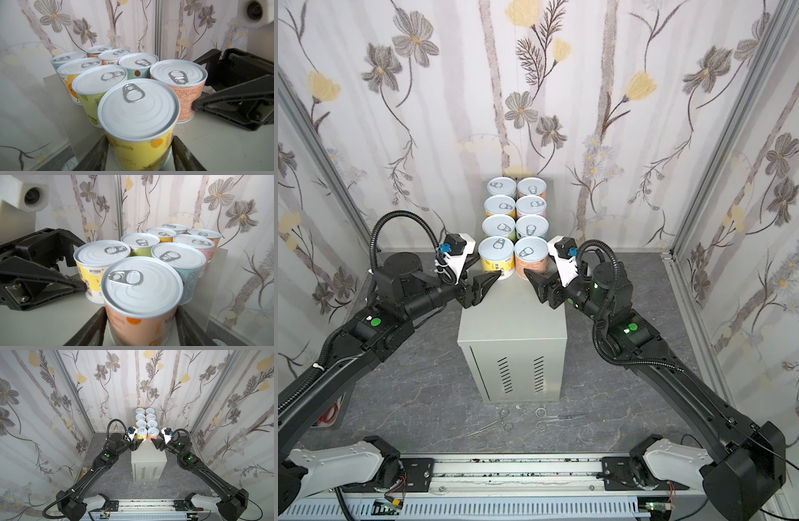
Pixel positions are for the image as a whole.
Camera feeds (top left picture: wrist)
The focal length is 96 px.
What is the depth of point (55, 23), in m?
0.352
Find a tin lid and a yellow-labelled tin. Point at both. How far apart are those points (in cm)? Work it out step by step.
Tin lid: pixel (69, 164), depth: about 35.7 cm
Yellow-labelled tin: pixel (138, 110), depth: about 8.2 cm
Offset in the image plane: about 37.0 cm
Depth offset = 35.7 - 8.2 = 27.5 cm
Total distance = sqrt(offset in the image plane^2 + depth offset^2) = sqrt(37.0^2 + 27.5^2) = 46.1 cm
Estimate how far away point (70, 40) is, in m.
0.397
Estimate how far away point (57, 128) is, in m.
0.460
